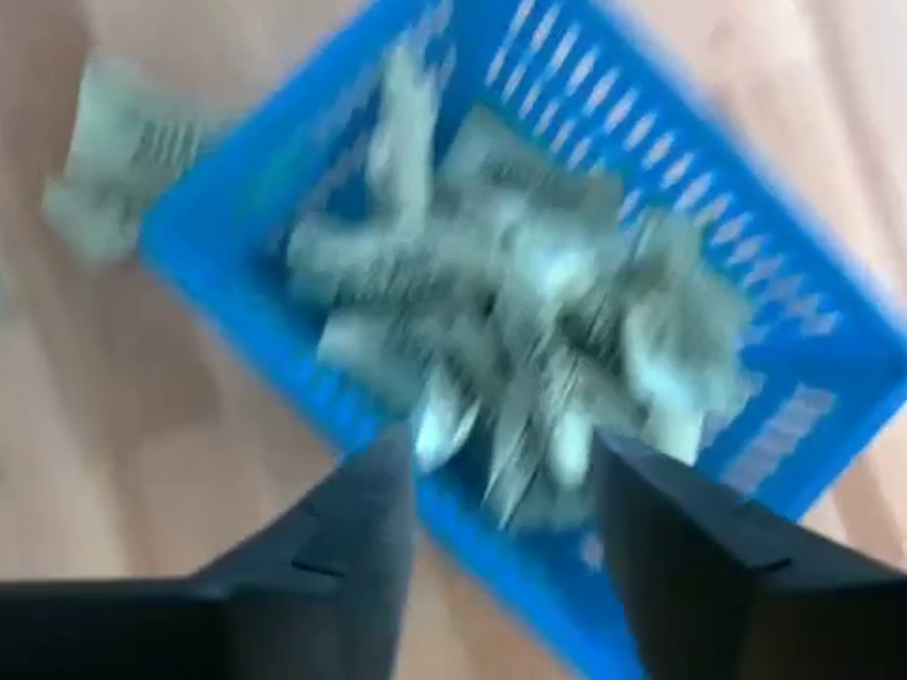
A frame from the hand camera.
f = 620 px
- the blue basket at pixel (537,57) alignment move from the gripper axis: Right: 0.012 m and up: 0.069 m
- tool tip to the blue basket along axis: 0.080 m
